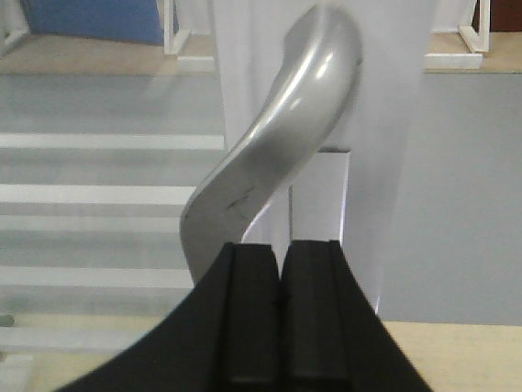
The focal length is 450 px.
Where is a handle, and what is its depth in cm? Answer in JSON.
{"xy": [285, 140], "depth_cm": 15.4}
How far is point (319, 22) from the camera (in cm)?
16.3
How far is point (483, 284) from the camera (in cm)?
137.7
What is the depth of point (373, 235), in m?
0.250
